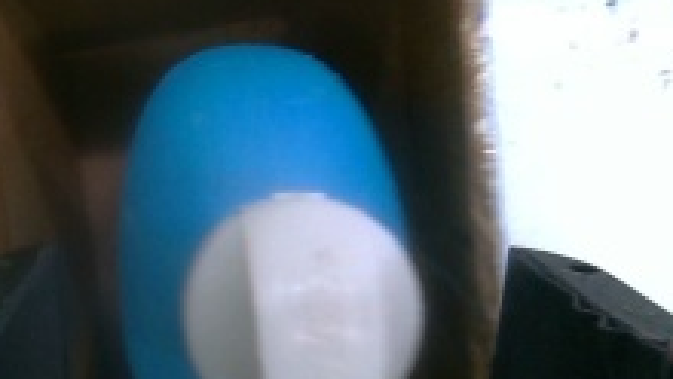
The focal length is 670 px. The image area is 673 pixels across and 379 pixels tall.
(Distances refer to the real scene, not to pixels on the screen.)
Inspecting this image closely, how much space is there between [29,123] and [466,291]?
0.387 ft

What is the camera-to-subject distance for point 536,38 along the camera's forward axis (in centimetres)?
31.3

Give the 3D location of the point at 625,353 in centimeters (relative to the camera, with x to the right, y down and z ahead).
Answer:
(3.1, 1.8, 7.8)

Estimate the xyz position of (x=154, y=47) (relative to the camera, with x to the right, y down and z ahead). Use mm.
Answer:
(-74, -58, 268)

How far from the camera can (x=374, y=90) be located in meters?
0.170

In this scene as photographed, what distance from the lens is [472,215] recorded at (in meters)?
0.129

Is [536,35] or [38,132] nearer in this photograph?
[38,132]

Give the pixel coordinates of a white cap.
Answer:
(304, 322)

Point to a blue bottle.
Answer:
[258, 255]

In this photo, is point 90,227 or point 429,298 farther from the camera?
point 90,227

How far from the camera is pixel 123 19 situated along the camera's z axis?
9.04 inches

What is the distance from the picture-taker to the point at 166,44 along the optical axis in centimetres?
26.8

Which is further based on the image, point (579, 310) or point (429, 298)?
point (429, 298)

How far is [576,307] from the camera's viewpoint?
0.281 feet

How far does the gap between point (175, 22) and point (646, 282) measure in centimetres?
23.6

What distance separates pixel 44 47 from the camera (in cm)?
21.2

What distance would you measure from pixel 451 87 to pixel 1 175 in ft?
0.297

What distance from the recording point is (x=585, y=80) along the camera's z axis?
0.318m
